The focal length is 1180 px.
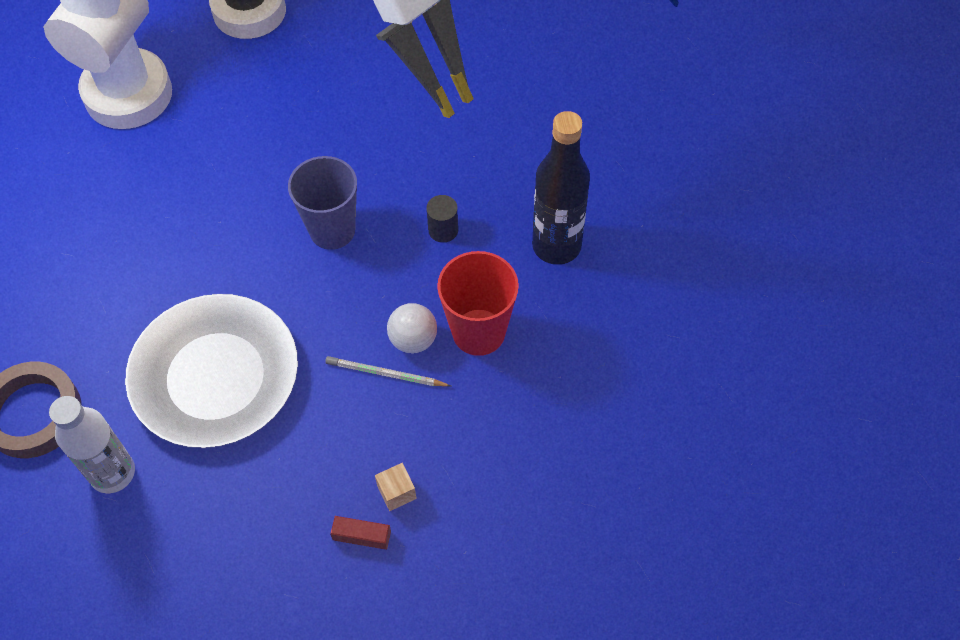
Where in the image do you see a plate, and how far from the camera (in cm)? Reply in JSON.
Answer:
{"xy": [211, 370], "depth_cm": 133.6}

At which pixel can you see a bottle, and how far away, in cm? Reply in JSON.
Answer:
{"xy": [561, 194], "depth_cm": 128.1}

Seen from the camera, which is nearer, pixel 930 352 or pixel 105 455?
pixel 105 455

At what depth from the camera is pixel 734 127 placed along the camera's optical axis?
1502 millimetres

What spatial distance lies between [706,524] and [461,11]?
777 millimetres

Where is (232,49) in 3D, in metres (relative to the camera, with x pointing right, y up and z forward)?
(-0.331, 0.362, 1.573)

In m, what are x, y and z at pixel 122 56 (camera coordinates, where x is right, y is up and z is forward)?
(-0.436, 0.321, 1.433)

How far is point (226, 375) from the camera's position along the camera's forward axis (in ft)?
4.37

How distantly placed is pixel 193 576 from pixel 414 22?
31.24 inches

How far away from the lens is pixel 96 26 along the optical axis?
4.474 ft

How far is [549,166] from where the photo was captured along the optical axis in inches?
49.91

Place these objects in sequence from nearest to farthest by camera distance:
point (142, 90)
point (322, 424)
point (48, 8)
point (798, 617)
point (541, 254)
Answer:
1. point (798, 617)
2. point (322, 424)
3. point (541, 254)
4. point (142, 90)
5. point (48, 8)

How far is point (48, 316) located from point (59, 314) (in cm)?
1.3

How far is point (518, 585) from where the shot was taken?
3.991 feet

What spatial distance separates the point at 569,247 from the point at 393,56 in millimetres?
393

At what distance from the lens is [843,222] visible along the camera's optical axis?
4.693ft

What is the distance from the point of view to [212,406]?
1.31m

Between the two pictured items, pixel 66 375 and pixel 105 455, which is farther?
pixel 66 375

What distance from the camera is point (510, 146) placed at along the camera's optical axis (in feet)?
4.89
